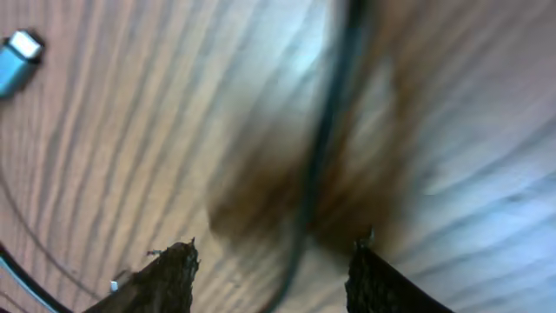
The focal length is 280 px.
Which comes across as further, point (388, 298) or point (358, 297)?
point (358, 297)

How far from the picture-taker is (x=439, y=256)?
8.5cm

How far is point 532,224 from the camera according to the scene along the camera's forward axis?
7.3cm

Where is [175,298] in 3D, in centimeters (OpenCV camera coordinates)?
(-2.8, 4.0, 7.7)

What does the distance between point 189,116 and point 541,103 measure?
9.3 centimetres

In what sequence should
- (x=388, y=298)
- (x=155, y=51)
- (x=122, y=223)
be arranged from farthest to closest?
(x=122, y=223), (x=155, y=51), (x=388, y=298)

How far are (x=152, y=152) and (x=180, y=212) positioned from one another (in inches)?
1.03

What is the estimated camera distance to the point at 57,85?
0.345 ft

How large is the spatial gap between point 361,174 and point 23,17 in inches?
4.97

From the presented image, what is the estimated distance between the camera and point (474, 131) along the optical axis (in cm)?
6.9

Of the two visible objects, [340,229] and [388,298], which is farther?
[340,229]

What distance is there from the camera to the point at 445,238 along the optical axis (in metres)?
0.082

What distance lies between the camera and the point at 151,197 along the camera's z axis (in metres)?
0.113

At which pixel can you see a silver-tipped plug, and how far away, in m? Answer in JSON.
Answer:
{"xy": [17, 52], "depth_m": 0.102}

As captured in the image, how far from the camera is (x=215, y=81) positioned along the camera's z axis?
0.085 metres

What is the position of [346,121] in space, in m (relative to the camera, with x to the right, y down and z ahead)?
(0.019, -0.009, 0.078)

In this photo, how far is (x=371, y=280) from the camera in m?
0.077

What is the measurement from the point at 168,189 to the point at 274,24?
72 millimetres
